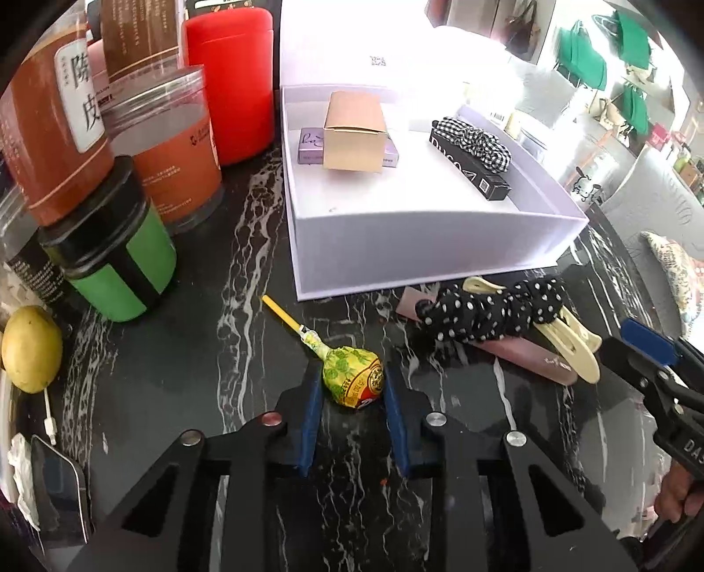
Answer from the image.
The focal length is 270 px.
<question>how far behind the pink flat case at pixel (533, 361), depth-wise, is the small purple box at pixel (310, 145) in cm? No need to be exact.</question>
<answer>8 cm</answer>
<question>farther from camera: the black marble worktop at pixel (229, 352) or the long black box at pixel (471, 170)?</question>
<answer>the long black box</answer>
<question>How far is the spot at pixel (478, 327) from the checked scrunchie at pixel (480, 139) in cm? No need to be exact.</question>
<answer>20 cm</answer>
